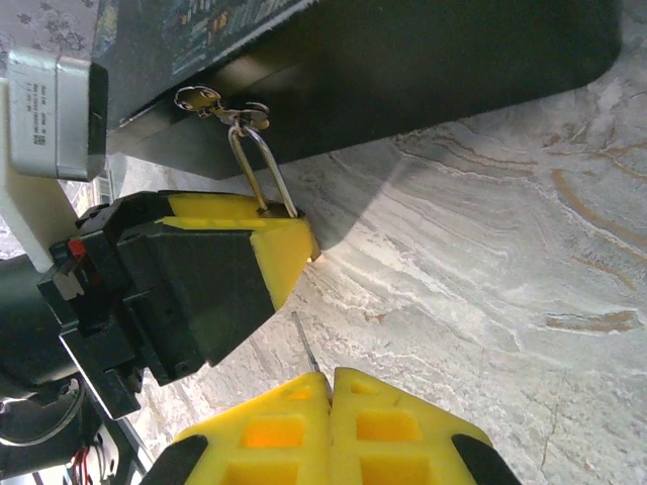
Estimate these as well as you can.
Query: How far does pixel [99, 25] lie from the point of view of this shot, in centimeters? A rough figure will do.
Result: 23 centimeters
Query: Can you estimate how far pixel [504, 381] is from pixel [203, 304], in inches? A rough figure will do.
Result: 4 inches
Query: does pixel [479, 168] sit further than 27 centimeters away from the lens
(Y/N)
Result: N
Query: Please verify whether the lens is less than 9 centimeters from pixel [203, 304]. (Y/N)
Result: N
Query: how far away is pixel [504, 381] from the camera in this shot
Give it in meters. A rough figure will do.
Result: 0.13 meters
